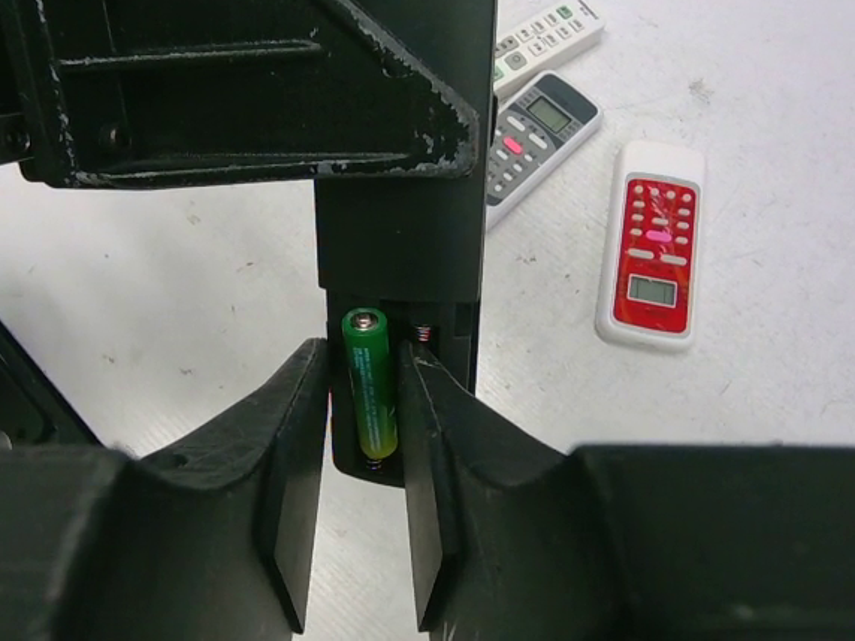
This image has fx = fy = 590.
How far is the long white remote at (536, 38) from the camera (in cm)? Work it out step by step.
True size ≈ 3.8 cm
Edges: (525, 20), (554, 66)
Size in pixels = sqrt((554 - 525)^2 + (66 - 20)^2) = 54 px
Depth = focal length * true size / size in pixels = 590 * 3.8 / 54 = 41.5 cm
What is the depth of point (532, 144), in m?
0.379
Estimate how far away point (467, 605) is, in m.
0.066
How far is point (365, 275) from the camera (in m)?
0.135
